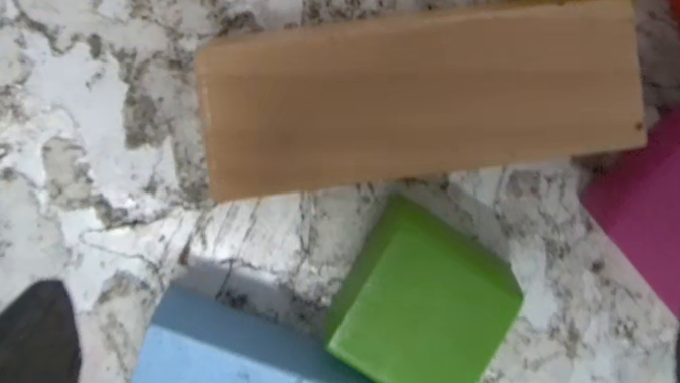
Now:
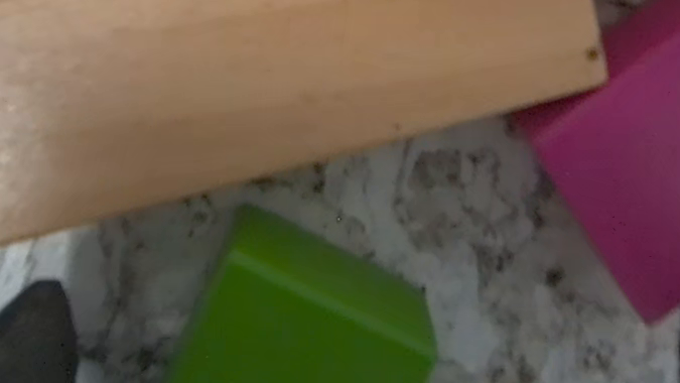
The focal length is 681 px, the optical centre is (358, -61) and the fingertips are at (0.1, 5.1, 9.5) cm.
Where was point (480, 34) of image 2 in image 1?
[566, 99]
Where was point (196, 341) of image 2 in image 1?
[361, 280]
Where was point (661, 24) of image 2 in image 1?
out of view
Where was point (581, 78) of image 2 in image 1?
[630, 141]
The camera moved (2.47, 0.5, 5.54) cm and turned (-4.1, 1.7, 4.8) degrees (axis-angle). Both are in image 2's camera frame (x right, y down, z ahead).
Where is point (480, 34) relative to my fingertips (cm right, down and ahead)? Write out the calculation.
Match in image 1: (566, 99)
Lens distortion: small
With the camera's turn undone = (566, 99) rotated by (4.1, -1.7, -4.8) degrees = (552, 31)
Parallax in x = 552 - 480 = 72 px
Pixels from centre = 552 - 358 = 194 px
Depth = (focal length * move right - pixels from centre * move ahead) / parallax = (681 * 2.47 - 194 * 5.54) / 72 = (1682.07 - 1074.76) / 72 = 607.31 / 72 = 8.4 cm
Right of the camera = (x - centre x) * depth / focal length = (480 - 358) * 8.4 / 681 = 1.5 cm
Down from the camera = (y - centre y) * depth / focal length = (34 - (-61)) * 8.4 / 681 = 1.2 cm
From the fingertips = (right, down, depth) - fingertips = (1.5, 1.2, 8.4) - (0.1, 5.1, 9.5) = (1.4, -3.9, -1.1) cm
Between the fingers? no
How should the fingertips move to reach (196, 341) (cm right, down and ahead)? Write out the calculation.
Match in image 1: (361, 280)
Lens distortion: small
With the camera's turn undone = (361, 280) rotated by (4.1, -1.7, -4.8) degrees = (367, 220)
Parallax in x = 367 - 196 = 171 px
Pixels from centre = 367 - 358 = 9 px
Depth = (focal length * move right - pixels from centre * move ahead) / parallax = (681 * 2.47 - 9 * 5.54) / 171 = (1682.07 - 49.86) / 171 = 1632.21 / 171 = 9.5 cm
Right of the camera: about -2.3 cm
Down from the camera: about 5.3 cm
From the fingertips = (right, down, depth) - fingertips = (-2.3, 5.3, 9.5) - (0.1, 5.1, 9.5) = (-2.4, 0.2, 0.0) cm
Between the fingers? maybe
